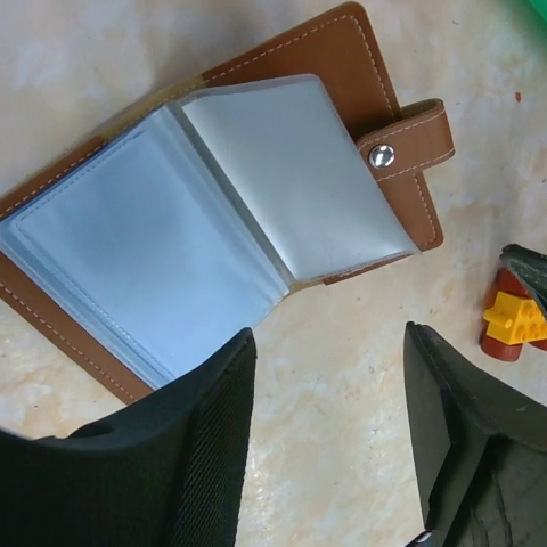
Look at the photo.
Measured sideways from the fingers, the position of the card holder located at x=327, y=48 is 0.3cm to the left.
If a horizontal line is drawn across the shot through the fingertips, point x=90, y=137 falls above it.
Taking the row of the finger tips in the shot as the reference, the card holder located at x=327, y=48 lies above it.
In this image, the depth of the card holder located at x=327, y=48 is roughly 16.1cm.
